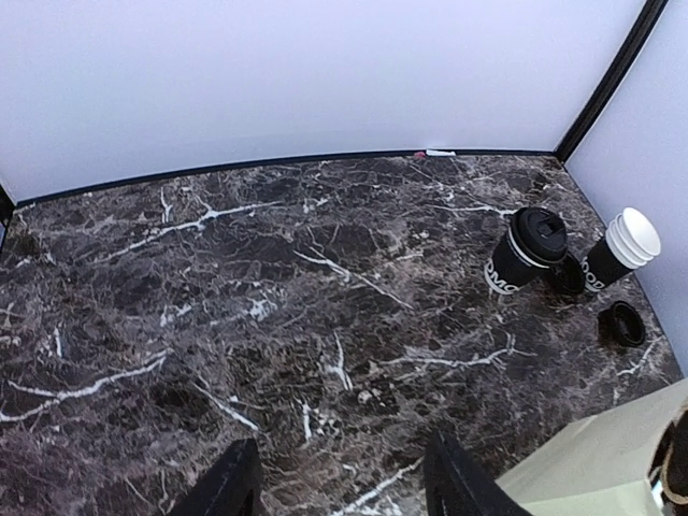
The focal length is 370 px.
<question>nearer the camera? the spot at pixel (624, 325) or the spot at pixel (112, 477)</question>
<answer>spot at pixel (112, 477)</answer>
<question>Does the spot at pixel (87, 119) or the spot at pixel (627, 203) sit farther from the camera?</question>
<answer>spot at pixel (627, 203)</answer>
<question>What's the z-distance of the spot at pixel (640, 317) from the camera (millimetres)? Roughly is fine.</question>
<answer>493</answer>
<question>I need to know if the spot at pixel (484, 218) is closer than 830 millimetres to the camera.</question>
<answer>Yep.</answer>
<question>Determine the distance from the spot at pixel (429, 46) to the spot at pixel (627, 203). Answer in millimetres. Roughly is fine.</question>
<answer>555</answer>
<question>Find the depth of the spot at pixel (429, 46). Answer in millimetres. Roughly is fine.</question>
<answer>488</answer>
